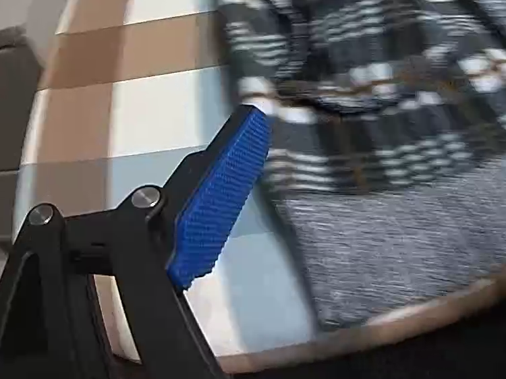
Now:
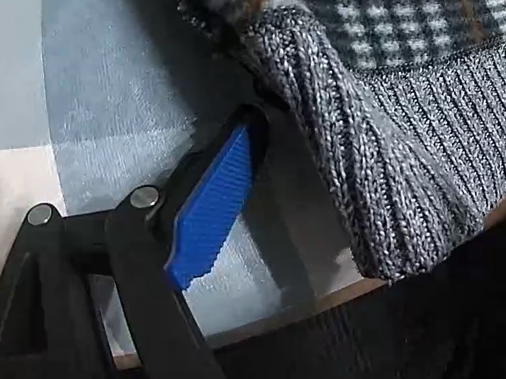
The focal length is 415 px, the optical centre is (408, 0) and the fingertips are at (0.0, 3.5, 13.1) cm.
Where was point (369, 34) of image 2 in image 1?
[402, 163]
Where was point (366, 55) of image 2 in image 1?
[400, 176]
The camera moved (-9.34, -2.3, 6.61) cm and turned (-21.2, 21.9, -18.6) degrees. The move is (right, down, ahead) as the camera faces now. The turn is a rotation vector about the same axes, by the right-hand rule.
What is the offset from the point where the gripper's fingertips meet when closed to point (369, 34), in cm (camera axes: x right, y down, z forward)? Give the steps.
Match in image 1: (402, 163)
Lens distortion: small
Without the rotation = (402, 163) rotated by (21.2, -21.9, 18.6) degrees = (212, -27)
Disparity in x = 212 - 369 = -157 px
Pixels from centre = 212 - 408 = -196 px
Depth = (focal length · move right - pixels from centre · move ahead) / disparity = (415 · (-9.34) - (-196) · 6.61) / (-157) = (-3876.1 - (-1295.56)) / (-157) = -2580.54 / (-157) = 16.4 cm
Right of the camera = (x - centre x) · depth / focal length = (369 - 408) · 16.4 / 415 = -1.5 cm
Down from the camera = (y - centre y) · depth / focal length = (34 - 0) · 16.4 / 415 = 1.3 cm
Offset = (right, down, depth) - fingertips = (-1.5, 1.3, 16.4) - (0.0, 3.5, 13.1) = (-1.5, -2.2, 3.3) cm
Would closing now pinch that exact spot? no
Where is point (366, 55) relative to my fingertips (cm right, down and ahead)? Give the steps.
Match in image 1: (400, 176)
Lens distortion: noticeable, but triangulation still works here
Without the rotation = (400, 176) rotated by (21.2, -21.9, 18.6) degrees = (206, -16)
Disparity in x = 206 - 366 = -160 px
Pixels from centre = 206 - 408 = -202 px
Depth = (focal length · move right - pixels from centre · move ahead) / disparity = (415 · (-9.34) - (-202) · 6.61) / (-160) = (-3876.1 - (-1335.22)) / (-160) = -2540.88 / (-160) = 15.9 cm
Right of the camera = (x - centre x) · depth / focal length = (366 - 408) · 15.9 / 415 = -1.6 cm
Down from the camera = (y - centre y) · depth / focal length = (55 - 0) · 15.9 / 415 = 2.1 cm
Offset = (right, down, depth) - fingertips = (-1.6, 2.1, 15.9) - (0.0, 3.5, 13.1) = (-1.6, -1.4, 2.8) cm
Would closing now pinch that exact spot? no
